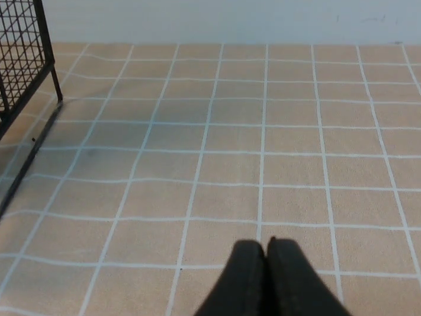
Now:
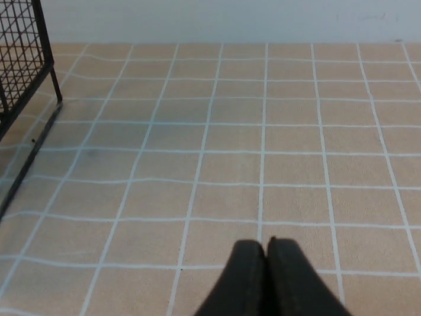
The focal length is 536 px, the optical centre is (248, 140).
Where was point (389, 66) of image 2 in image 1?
[389, 68]
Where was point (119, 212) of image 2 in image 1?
[119, 211]
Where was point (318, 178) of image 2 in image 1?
[318, 179]
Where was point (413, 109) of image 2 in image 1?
[413, 112]
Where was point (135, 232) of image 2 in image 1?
[135, 231]
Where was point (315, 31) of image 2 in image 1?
[315, 33]
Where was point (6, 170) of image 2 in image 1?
[6, 169]
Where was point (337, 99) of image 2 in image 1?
[336, 101]
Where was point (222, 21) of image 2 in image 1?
[222, 21]
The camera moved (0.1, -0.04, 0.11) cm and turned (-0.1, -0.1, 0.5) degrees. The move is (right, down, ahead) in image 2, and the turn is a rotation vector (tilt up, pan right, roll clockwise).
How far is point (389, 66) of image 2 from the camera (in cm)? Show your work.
Same point in image 1: (389, 68)
Lens distortion: small
With the camera's turn undone = (389, 68) rotated by (0.1, 0.1, -0.5) degrees = (389, 66)
Shift in x = 389 - 389 = 0 px, too small to triangulate
Depth by eye ≈ 54.3 cm
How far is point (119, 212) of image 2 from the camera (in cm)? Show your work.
Same point in image 1: (119, 211)
Lens distortion: small
With the camera's turn undone = (119, 211) rotated by (0.1, 0.1, -0.5) degrees = (121, 211)
Shift in x = 121 - 119 = 2 px, too small to triangulate
Depth by eye ≈ 37.0 cm
